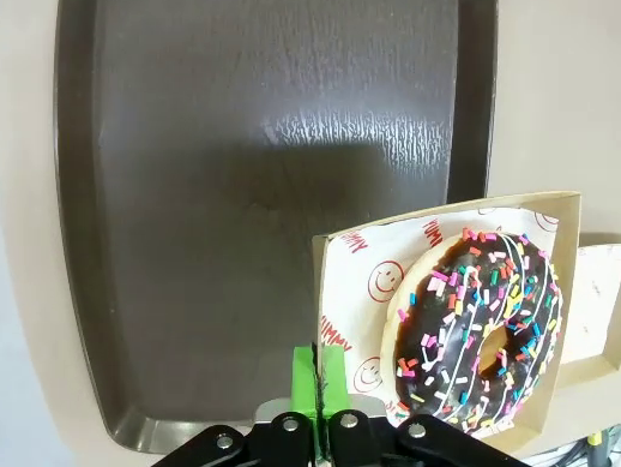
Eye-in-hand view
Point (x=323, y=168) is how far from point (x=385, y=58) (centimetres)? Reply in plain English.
Measured in 3D, the distance from point (x=385, y=58) to point (x=323, y=168) is 9 cm.
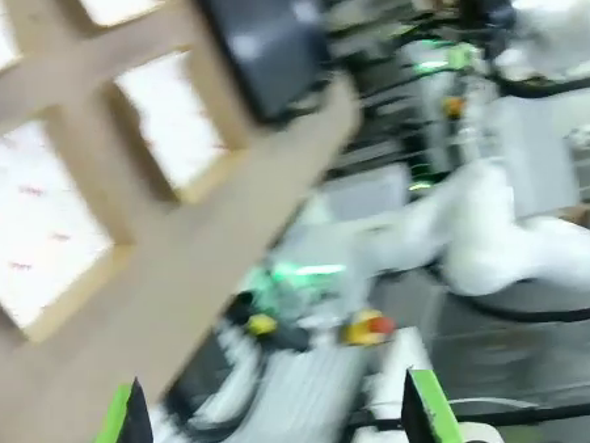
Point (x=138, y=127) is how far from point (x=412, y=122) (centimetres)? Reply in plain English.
Measured in 3D, the distance from point (x=412, y=122) to point (x=138, y=127) is 206 cm.
